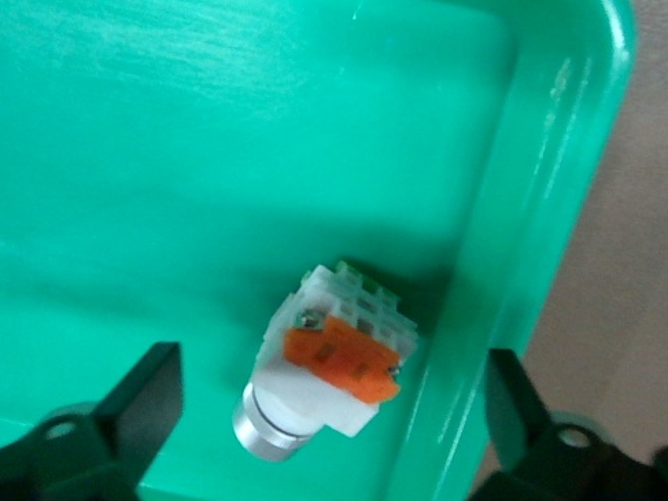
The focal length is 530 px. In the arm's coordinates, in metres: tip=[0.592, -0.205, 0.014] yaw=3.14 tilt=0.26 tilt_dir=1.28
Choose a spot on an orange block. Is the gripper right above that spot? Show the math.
Orange block: pixel (331, 358)
Where the gripper would land: (334, 380)
Error right in the image ≈ 0.001 m
Error up in the image ≈ 0.017 m
Image right, in the arm's axes = (cos(yaw), sin(yaw)) = (cos(3.14), sin(3.14)) = (-1.000, 0.002)
Image up, in the arm's axes = (-sin(yaw), cos(yaw)) = (-0.002, -1.000)
Move = error right × image right + error up × image up = 0.001 × (-1.000, 0.002) + 0.017 × (-0.002, -1.000) = (-0.001, -0.017) m
Goal = tip + move = (0.592, -0.205) + (-0.001, -0.017) = (0.591, -0.222) m
Distance to move = √((-0.001)² + (-0.017)²) = 0.017 m
Lined up (within 0.02 m)? 0.017 < 0.02, so yes
